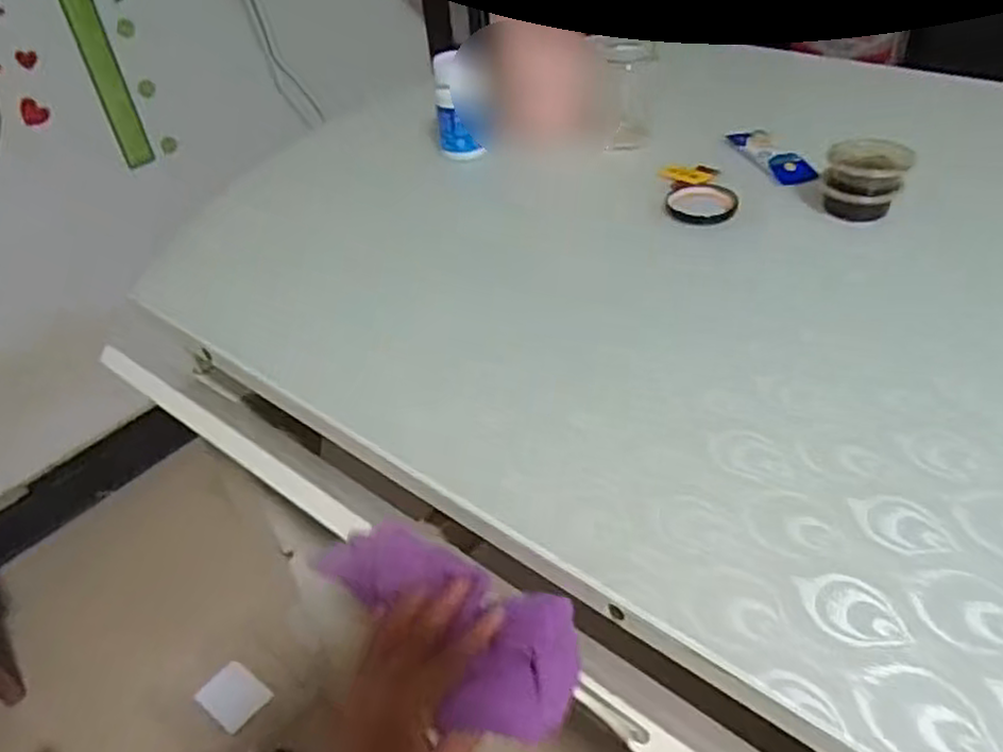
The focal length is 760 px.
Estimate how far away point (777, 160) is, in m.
0.778
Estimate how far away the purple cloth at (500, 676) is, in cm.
43.6
